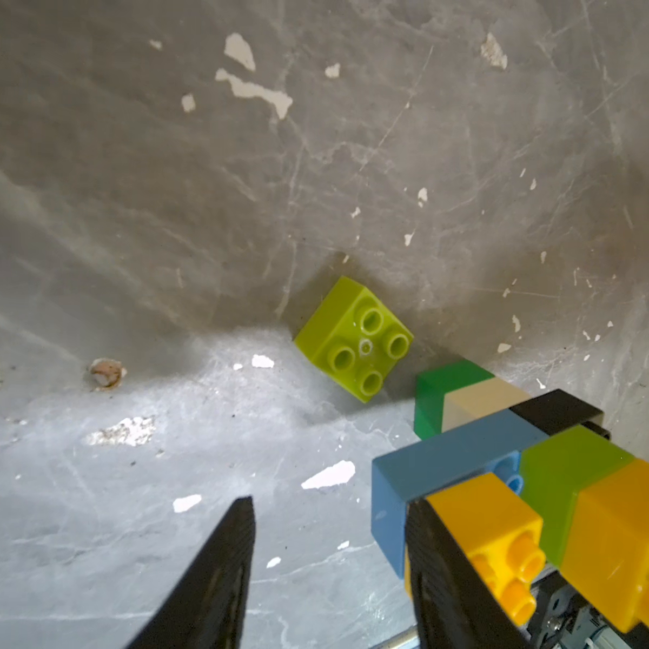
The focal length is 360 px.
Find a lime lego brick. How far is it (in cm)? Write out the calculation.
Position in the image: (352, 339)
Opposite edges: (317, 309), (393, 366)
Apparent size = sqrt((393 - 317)^2 + (366 - 309)^2) = 95 px
True size: about 3.6 cm
Depth = focal length * true size / apparent size = 360 * 3.6 / 95 = 13.6 cm
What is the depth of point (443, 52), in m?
0.134
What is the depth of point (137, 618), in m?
0.146
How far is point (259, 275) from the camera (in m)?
0.129
